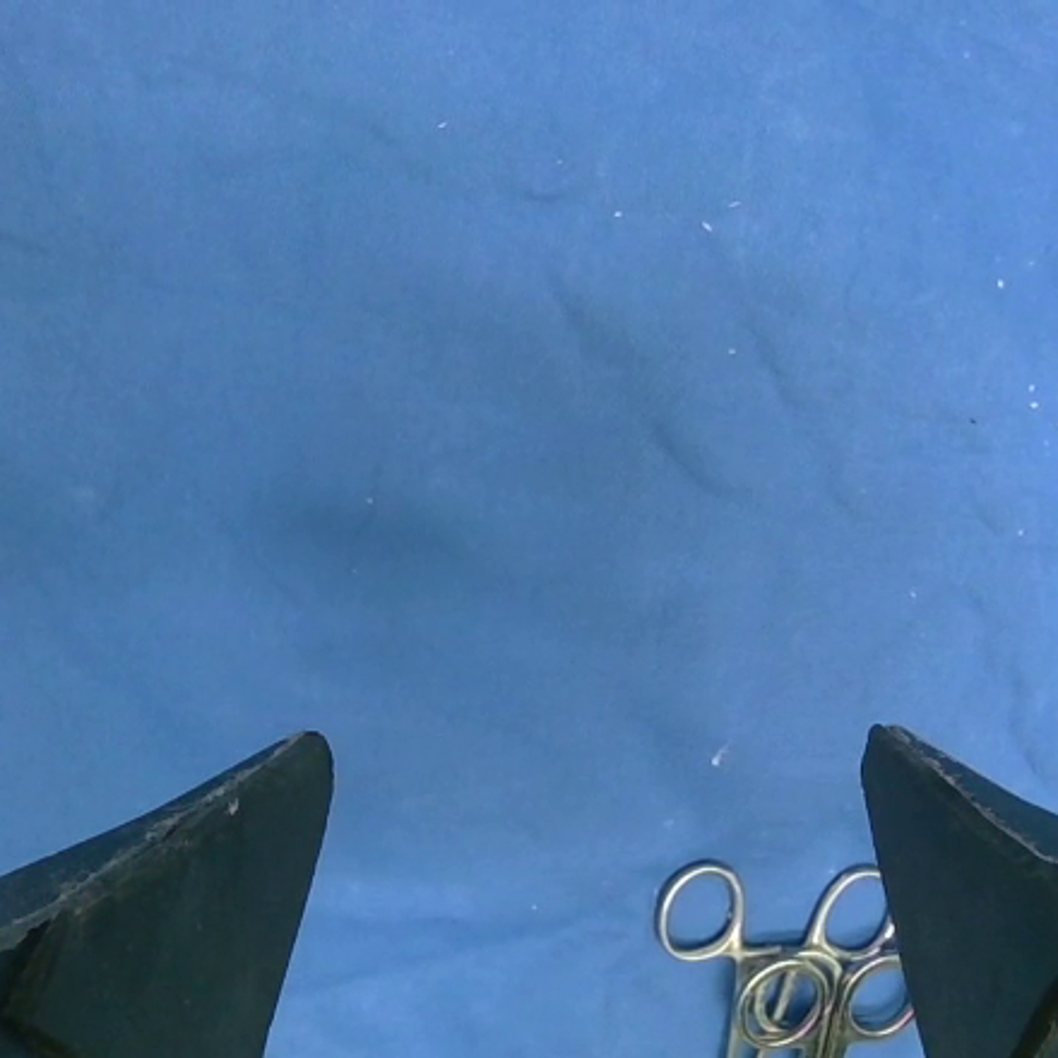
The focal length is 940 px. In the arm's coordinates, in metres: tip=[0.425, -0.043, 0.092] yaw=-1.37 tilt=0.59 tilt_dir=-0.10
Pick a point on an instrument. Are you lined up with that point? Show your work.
Instrument: pixel (835, 972)
Where the gripper would land: (550, 606)
Gap right in the image ~ 0.076 m
Gap up in the image ~ -0.112 m
Image right, in the arm's axes = (cos(yaw), sin(yaw)) = (cos(-1.37), sin(-1.37)) = (0.199, -0.980)
Image up, in the arm's axes = (-sin(yaw), cos(yaw)) = (0.980, 0.199)
Move = gap right * image right + gap up * image up = 0.076 * (0.199, -0.980) + (-0.112) * (0.980, 0.199) = (-0.095, -0.097) m
Goal = tip + move = (0.425, -0.043) + (-0.095, -0.097) = (0.330, -0.140) m
Distance to move = sqrt((-0.095)**2 + (-0.097)**2) = 0.136 m
Lined up (within 0.02 m)? 0.136 >= 0.02, so no
